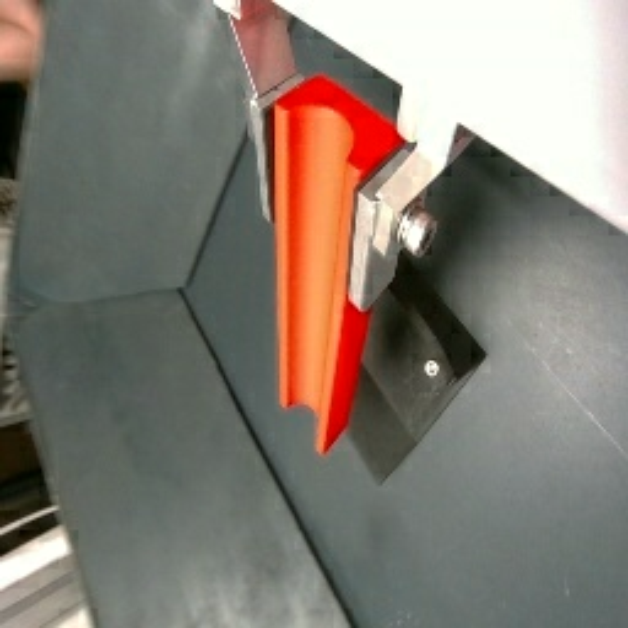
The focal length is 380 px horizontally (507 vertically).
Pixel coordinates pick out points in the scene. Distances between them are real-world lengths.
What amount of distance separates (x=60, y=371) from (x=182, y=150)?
260 millimetres

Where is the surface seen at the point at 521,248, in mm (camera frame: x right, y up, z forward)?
(148, 34, 264)

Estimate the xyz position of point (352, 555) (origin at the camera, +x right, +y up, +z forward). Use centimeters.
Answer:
(4.3, -17.3, 36.3)

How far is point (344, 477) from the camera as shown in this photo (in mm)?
364

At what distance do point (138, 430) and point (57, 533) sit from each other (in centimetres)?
13.4

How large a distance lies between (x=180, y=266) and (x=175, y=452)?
0.170 m

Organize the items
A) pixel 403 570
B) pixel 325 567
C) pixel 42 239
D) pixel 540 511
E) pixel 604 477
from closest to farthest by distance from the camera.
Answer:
1. pixel 604 477
2. pixel 540 511
3. pixel 403 570
4. pixel 325 567
5. pixel 42 239

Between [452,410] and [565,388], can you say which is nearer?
[565,388]

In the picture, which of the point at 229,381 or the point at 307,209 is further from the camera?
the point at 229,381

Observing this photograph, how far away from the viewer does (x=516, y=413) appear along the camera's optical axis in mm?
271

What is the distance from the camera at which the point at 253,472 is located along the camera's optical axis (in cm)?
41.4

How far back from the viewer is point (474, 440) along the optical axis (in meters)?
0.289

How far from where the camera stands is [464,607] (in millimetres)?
300

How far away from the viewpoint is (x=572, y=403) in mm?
250

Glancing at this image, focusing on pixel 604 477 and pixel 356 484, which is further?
pixel 356 484

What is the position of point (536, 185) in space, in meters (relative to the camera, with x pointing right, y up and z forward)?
(0.155, 0.065, 0.256)

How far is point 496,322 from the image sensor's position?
10.85 inches

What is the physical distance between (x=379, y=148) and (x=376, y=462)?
0.233 m

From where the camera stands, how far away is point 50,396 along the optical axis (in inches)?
18.12

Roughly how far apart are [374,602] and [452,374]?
215 millimetres

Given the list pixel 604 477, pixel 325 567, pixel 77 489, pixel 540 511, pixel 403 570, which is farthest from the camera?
pixel 77 489

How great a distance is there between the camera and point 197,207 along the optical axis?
0.446 metres

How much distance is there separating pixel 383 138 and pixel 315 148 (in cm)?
2.9
